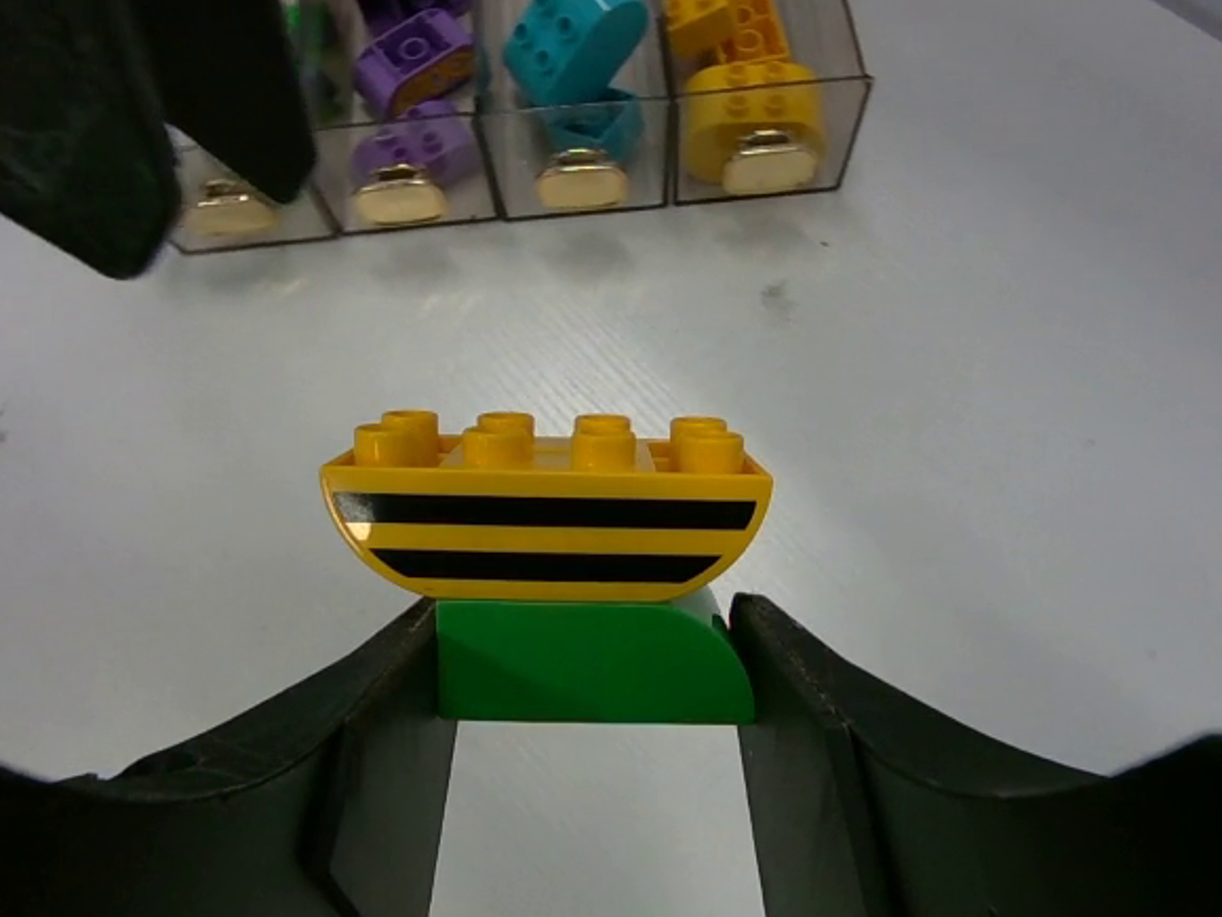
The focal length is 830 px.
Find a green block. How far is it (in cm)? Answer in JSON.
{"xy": [515, 660], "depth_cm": 12.4}
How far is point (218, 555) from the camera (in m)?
0.342
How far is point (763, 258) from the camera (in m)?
0.373
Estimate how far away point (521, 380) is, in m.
0.360
